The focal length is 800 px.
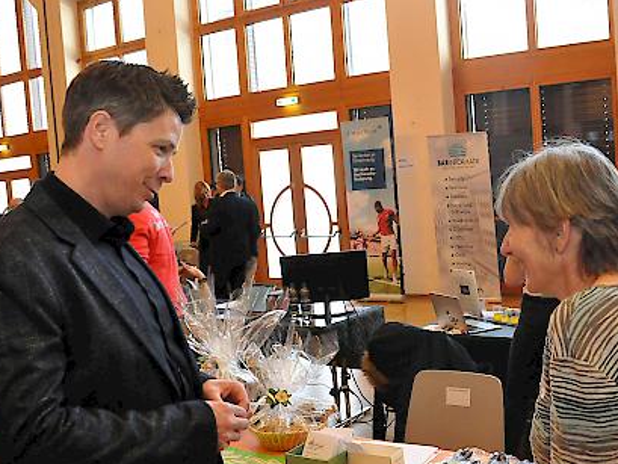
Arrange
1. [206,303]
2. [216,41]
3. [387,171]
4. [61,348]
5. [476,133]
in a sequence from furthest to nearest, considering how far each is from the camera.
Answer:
[216,41], [387,171], [476,133], [206,303], [61,348]

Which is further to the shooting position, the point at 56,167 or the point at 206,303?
the point at 206,303

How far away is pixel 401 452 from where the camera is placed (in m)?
2.10

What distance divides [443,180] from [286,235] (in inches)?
116

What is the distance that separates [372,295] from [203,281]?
5435 millimetres

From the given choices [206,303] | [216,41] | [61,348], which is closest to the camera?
[61,348]

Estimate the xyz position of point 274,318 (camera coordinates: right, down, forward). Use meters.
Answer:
(-0.13, 0.33, 3.04)

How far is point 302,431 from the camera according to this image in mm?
2452

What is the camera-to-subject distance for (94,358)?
4.06ft

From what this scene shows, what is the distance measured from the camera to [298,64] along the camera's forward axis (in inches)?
410

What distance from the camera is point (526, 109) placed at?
338 inches

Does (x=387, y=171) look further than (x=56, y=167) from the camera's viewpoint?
Yes

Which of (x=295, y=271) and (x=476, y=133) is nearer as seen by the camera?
(x=295, y=271)

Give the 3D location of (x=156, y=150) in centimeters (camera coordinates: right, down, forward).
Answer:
(-25, -14, 135)

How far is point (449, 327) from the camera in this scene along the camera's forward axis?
163 inches

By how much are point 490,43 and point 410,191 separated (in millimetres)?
1890

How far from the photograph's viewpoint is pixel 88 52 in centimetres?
1282

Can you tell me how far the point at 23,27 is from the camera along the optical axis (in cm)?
1359

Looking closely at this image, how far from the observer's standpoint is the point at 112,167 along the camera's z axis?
134cm

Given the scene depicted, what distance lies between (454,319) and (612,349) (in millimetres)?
3110

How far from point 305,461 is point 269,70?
9.06 metres

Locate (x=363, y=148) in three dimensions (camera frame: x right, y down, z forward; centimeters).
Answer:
(66, -100, 959)

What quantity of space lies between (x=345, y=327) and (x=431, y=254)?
181 inches
